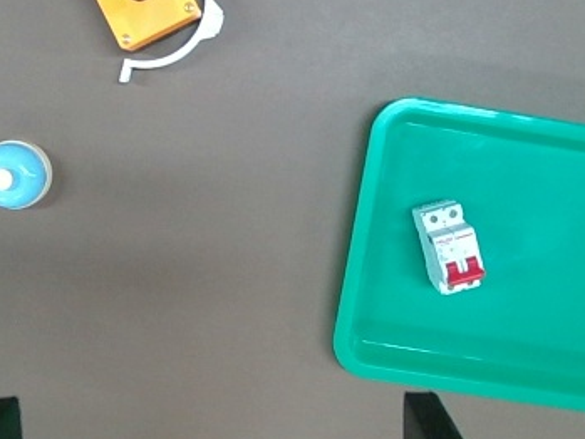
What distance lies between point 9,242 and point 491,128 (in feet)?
1.52

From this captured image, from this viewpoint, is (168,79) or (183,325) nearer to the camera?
(168,79)

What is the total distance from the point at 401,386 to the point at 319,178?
0.22 metres

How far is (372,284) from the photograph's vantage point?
627 mm

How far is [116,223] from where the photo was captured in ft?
1.98

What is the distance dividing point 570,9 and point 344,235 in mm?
291

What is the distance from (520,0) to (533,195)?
0.587ft

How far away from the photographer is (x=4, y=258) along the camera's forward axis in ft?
1.99

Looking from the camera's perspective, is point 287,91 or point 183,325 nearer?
point 287,91

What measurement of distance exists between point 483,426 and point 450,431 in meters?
0.57

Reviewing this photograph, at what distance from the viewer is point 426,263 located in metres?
0.62

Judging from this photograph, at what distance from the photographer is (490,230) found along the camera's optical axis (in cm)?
62.2

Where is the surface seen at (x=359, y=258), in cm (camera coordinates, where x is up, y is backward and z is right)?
(-3.5, -59.4, 6.0)

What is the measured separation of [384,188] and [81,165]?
28.3 centimetres

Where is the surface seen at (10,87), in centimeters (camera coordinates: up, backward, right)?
(12.1, -57.4, -25.9)

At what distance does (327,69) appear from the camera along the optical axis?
58.7 centimetres

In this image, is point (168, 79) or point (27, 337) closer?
point (168, 79)

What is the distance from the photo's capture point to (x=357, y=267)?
1.953 ft

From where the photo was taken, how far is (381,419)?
657 mm

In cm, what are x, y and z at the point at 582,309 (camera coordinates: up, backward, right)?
(-8.5, -64.1, 27.6)

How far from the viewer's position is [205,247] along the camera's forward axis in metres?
0.61
